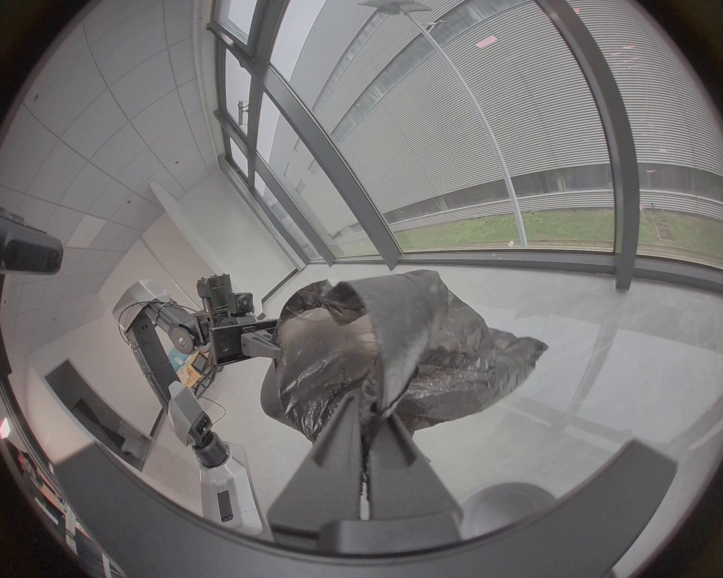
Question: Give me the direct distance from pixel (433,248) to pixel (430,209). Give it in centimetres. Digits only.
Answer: 32.2

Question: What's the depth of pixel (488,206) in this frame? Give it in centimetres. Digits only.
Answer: 82.6

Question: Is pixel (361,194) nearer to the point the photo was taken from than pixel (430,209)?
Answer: no

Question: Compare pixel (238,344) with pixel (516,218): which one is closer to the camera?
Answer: pixel (238,344)

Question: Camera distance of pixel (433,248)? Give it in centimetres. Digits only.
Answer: 134.9

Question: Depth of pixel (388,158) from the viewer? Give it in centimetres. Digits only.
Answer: 101.6

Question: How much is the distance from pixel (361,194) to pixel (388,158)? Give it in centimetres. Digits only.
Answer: 41.5

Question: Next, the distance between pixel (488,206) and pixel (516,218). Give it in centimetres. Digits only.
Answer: 15.1

